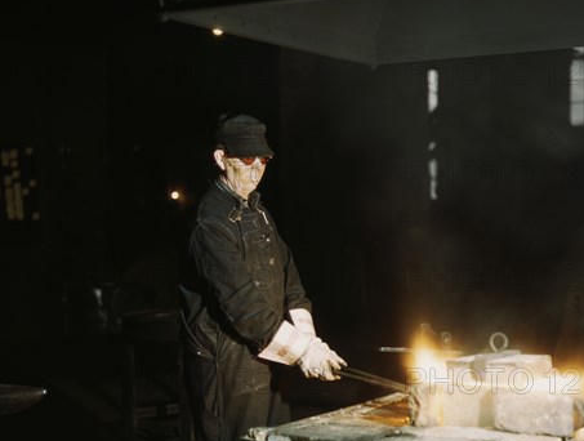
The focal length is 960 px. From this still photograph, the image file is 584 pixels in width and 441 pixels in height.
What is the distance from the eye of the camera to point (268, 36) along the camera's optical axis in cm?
526

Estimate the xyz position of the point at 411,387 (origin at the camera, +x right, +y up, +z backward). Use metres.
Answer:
(0.50, -0.69, -4.00)

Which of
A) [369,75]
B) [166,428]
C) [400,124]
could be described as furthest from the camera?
[400,124]

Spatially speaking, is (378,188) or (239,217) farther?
(378,188)

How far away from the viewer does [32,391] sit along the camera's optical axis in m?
5.06

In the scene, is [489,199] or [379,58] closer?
[379,58]

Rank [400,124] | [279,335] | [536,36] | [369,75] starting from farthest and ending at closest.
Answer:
[400,124]
[369,75]
[536,36]
[279,335]

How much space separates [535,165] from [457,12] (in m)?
19.5

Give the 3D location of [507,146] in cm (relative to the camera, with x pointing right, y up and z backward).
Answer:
(500, 172, -2259)

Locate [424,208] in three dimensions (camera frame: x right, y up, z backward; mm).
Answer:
(2956, 271, -21559)

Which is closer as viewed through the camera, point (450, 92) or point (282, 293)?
point (282, 293)

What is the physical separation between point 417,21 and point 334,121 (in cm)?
1148

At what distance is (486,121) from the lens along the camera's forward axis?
2299 cm

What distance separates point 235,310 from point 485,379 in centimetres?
123

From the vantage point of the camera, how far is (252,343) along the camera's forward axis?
4.73 m

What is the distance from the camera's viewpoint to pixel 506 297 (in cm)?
1952

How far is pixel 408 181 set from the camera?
810 inches

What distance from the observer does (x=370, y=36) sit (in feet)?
20.0

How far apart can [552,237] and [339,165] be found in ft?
29.5

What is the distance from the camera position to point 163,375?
10661 millimetres

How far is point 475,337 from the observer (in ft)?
47.3

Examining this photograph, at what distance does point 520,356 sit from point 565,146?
2207 centimetres

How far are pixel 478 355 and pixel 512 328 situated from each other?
11.6 m
